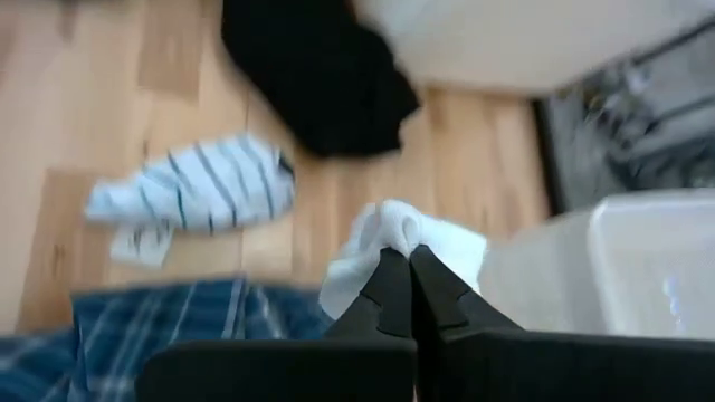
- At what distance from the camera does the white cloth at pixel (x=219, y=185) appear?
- ~0.27m
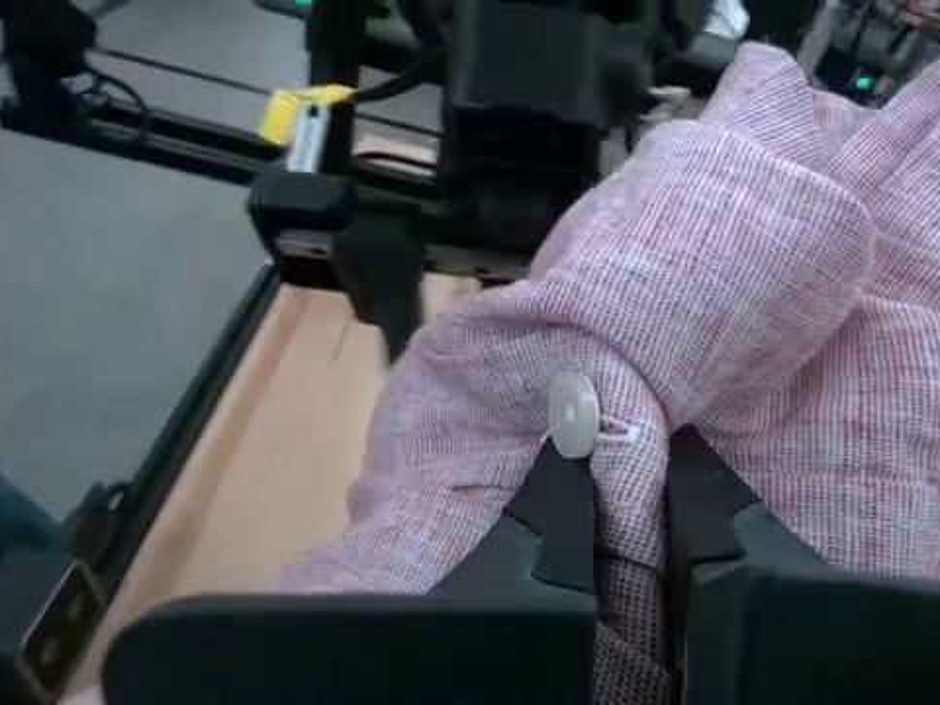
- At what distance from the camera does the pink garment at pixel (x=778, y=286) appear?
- ~0.09m
